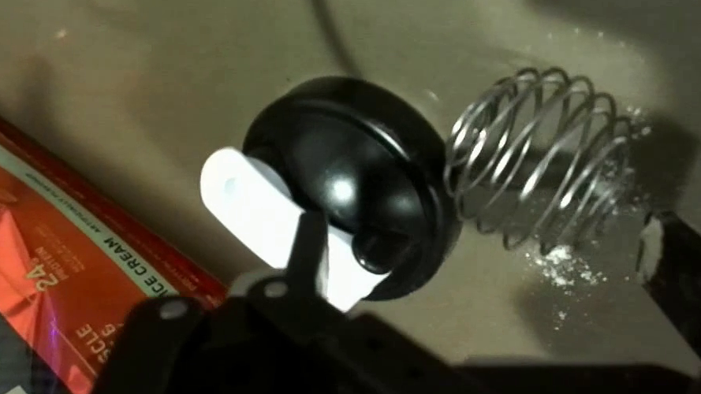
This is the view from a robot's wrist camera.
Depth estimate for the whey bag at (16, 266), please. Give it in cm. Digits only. 27.5
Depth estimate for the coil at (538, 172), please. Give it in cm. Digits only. 20.2
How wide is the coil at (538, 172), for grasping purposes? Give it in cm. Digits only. 6.3
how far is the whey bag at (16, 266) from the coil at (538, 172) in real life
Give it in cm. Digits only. 24.4
